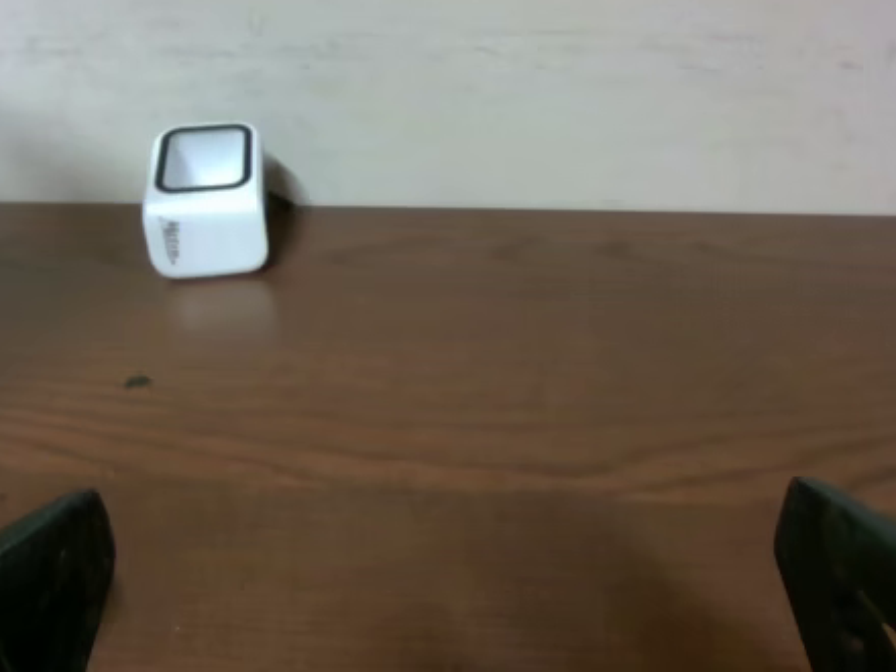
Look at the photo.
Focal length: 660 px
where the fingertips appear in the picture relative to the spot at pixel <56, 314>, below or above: Below.
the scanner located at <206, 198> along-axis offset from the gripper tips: 0.400m.
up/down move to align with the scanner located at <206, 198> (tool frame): 0.061m down.
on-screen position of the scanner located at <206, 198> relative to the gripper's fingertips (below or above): Above.
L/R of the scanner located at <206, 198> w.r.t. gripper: Left.
